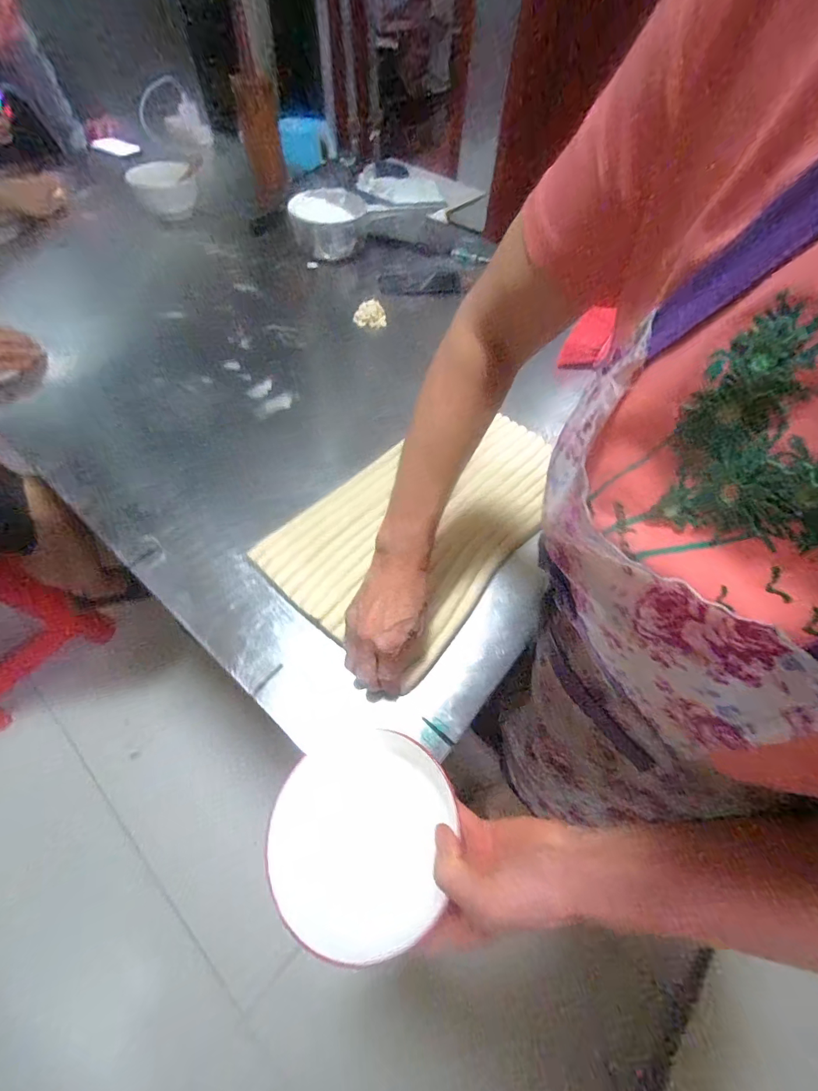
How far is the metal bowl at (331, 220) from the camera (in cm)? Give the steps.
Edges: (287, 214), (366, 214)
Physical span ≈ 17.2 cm
Span in the image = 366 − 287 = 79 px
Focal length ≈ 430 px
Depth = focal length × physical span / span in the image = 430 × 17.2 / 79 = 93.6 cm
